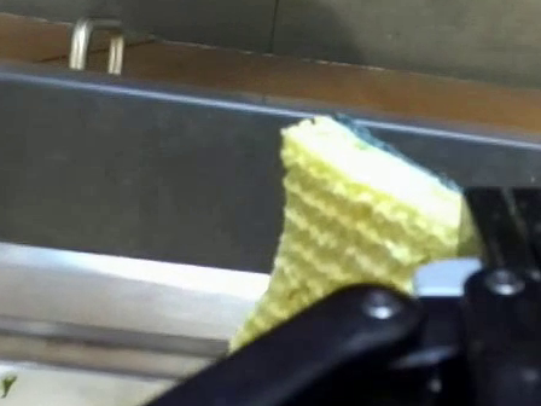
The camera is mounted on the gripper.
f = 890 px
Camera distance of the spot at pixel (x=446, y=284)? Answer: about 5.3 inches
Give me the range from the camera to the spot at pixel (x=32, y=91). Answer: about 9.8 inches
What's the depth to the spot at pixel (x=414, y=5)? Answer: about 42.7 inches
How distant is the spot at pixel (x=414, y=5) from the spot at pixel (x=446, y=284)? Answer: about 39.3 inches
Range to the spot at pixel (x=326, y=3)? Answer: about 42.9 inches
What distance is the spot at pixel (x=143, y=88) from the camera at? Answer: about 9.9 inches
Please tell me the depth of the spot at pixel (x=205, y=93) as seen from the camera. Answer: about 9.9 inches
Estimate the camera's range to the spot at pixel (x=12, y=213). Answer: about 10.1 inches
